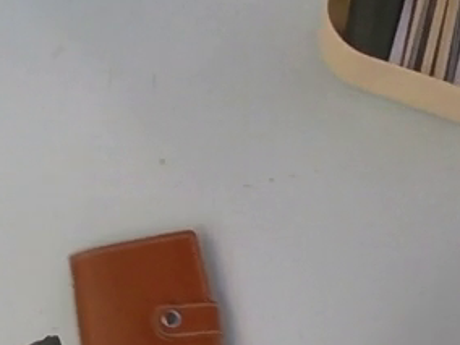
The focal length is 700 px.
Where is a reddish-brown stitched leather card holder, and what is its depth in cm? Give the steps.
Pixel: (140, 284)
Opposite edges: (82, 341), (219, 317)
Size in the image = sqrt((219 - 82)**2 + (341 - 317)**2) = 139 px
Physical size ~ 7.9 cm
Distance = focal length * physical size / size in the image = 700 * 7.9 / 139 = 39.8 cm
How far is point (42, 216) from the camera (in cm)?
43.0
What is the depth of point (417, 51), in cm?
46.6
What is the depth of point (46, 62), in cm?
46.1
